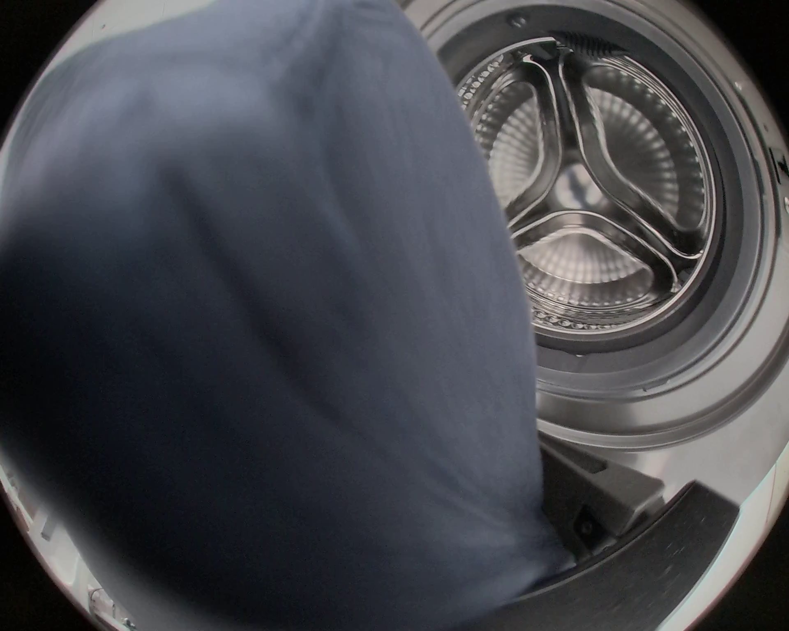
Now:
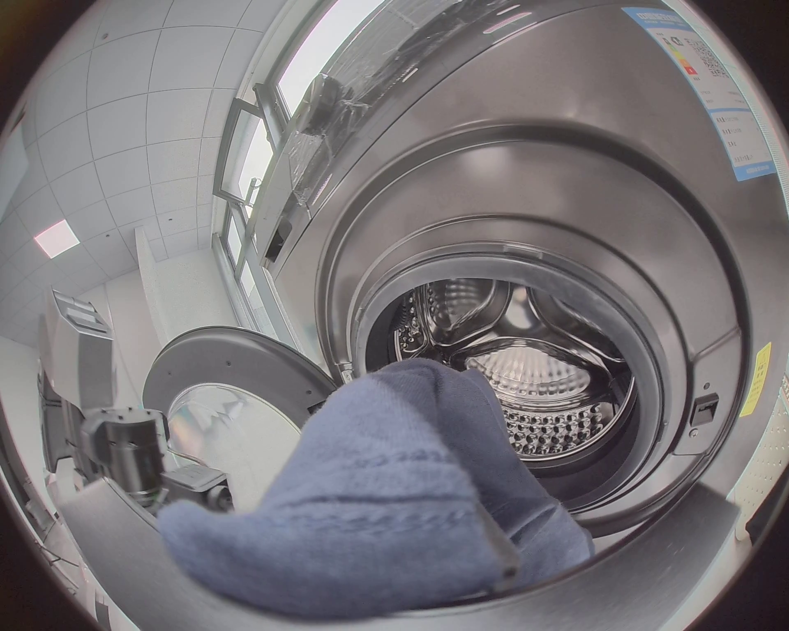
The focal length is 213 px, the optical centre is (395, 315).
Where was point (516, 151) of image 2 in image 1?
out of view
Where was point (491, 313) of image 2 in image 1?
[540, 185]
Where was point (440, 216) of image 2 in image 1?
out of view
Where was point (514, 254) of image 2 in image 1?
moved
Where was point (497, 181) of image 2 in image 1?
out of view
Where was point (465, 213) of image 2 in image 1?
out of view
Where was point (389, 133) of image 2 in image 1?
out of view
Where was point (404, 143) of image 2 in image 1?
out of view
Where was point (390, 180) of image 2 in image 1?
out of view
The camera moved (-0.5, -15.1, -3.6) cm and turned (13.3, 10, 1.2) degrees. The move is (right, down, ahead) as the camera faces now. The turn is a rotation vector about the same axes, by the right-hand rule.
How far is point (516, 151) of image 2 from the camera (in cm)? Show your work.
Same point in image 1: out of view, so can't triangulate
Estimated depth ≈ 8.6 cm
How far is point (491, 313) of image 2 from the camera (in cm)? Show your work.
Same point in image 1: (540, 185)
Lens distortion: too large to triangulate
Estimated depth ≈ 41.5 cm
